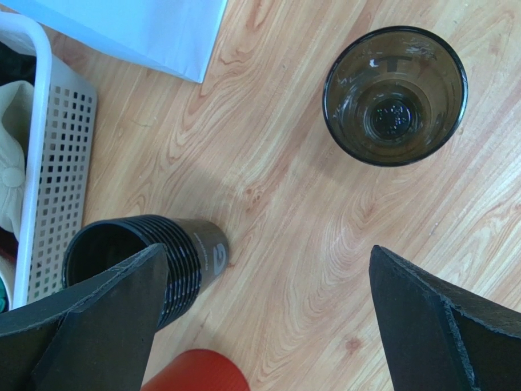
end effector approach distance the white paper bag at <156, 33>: 21.0 cm
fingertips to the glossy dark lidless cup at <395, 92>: 23.5 cm
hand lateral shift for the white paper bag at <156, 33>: left by 9.0 cm
